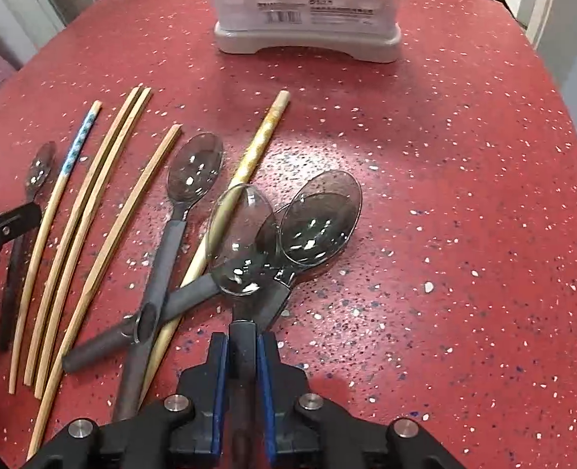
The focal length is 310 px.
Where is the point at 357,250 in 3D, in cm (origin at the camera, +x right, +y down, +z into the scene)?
(3.4, 0.7, 14.8)

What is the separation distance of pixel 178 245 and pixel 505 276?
17.3 centimetres

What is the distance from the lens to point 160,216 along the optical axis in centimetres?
16.3

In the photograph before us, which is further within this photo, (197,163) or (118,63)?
(118,63)

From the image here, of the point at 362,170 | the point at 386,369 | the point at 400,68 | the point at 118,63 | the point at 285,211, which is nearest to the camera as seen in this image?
the point at 386,369

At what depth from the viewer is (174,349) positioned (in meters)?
0.131

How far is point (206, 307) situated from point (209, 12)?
0.329 meters

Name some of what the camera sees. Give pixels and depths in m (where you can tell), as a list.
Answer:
- gold chopstick (249, 162): 0.167 m
- clear-bowled spoon (244, 243)

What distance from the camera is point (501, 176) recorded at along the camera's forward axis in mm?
166

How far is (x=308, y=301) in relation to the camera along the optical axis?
139 mm

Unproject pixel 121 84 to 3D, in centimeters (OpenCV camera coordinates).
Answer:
(-14.3, -14.1, 23.1)

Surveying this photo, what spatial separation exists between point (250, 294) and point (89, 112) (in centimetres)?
20.8

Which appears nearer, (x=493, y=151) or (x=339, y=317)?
(x=339, y=317)

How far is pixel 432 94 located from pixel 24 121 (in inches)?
15.50

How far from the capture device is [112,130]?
0.194m

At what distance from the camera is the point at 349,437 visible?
6.1 centimetres

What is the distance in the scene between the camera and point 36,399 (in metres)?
0.116

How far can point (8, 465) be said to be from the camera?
0.301 feet
